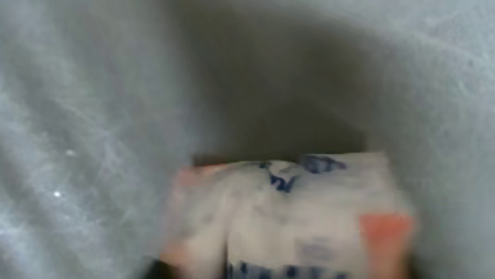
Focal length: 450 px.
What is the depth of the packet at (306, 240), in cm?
8.5
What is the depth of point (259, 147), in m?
0.108
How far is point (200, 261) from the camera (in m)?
0.081
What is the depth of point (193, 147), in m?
0.108
